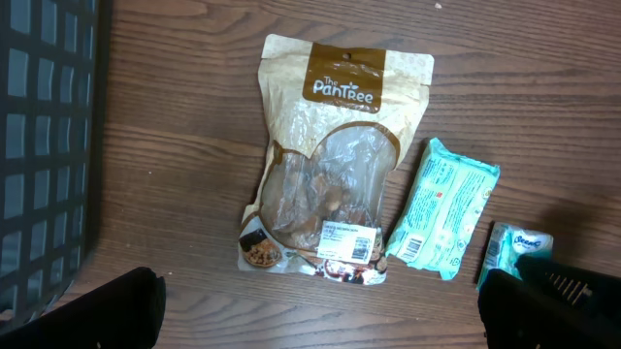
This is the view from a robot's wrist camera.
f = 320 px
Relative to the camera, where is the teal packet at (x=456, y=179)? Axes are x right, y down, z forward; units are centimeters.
(13.4, 0.4, 29.2)

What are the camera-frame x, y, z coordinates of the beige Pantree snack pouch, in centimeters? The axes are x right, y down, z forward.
(3.0, -7.1, 28.0)

